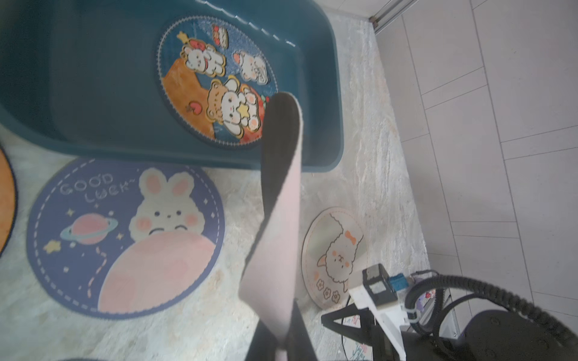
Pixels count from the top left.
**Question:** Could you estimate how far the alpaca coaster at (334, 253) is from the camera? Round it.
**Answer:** 37 centimeters

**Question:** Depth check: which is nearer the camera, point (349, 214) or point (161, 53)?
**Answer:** point (161, 53)

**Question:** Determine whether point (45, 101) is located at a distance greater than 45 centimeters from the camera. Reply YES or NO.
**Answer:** NO

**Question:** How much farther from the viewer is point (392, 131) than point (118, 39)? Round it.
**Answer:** 30 centimeters

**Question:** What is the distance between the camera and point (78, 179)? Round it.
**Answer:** 20 centimeters

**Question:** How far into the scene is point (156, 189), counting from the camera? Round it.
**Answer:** 23 centimeters

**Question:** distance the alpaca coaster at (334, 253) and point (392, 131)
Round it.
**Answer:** 34 centimeters

